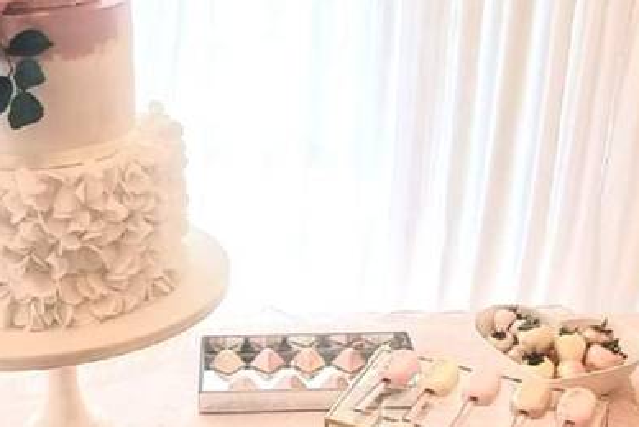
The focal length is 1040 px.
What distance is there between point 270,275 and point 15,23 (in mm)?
915

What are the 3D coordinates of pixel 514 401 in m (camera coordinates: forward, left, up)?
(1.22, -0.23, -0.22)

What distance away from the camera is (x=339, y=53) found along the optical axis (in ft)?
5.64

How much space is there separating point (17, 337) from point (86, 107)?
24cm

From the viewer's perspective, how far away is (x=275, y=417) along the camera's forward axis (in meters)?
1.32

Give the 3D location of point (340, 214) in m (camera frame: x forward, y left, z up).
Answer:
(1.80, -0.03, 0.00)

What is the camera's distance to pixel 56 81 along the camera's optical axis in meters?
1.01

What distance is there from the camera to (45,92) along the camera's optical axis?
1.02 m

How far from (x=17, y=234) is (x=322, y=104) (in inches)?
32.5

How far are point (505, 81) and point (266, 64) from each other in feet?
1.24

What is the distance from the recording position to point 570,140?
1.71 metres

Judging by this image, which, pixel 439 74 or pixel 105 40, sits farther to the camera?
pixel 439 74

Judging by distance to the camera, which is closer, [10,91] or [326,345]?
[10,91]

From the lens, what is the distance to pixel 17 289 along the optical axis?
1.00 metres

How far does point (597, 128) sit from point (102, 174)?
37.7 inches

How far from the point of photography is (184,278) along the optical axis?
1.14 metres

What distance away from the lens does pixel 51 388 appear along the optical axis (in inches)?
46.3

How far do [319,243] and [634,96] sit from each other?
1.82ft

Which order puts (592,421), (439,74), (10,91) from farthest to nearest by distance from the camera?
(439,74) → (592,421) → (10,91)

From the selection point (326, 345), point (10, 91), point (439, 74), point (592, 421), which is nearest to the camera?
point (10, 91)

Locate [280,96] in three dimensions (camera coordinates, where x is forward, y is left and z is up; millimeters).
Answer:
(1733, 67, 192)

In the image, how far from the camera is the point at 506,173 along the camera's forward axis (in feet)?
5.70
